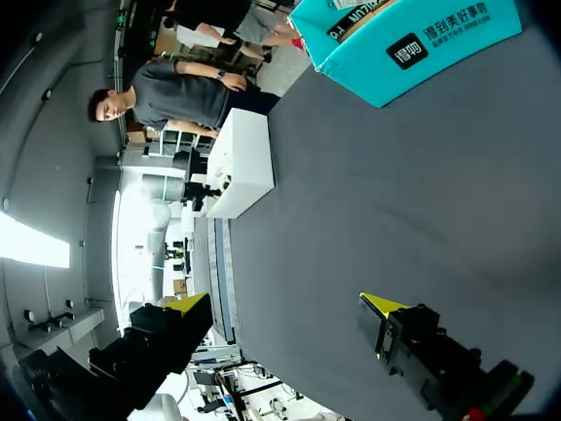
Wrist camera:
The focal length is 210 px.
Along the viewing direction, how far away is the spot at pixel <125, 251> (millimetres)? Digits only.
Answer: 3667
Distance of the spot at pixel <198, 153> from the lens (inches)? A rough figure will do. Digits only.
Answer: 139
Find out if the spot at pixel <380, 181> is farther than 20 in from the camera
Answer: nope
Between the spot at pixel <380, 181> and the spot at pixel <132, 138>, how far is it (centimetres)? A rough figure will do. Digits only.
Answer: 531
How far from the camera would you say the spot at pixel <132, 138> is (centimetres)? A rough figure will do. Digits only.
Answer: 374
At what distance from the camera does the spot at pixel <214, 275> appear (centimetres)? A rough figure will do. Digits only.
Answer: 134
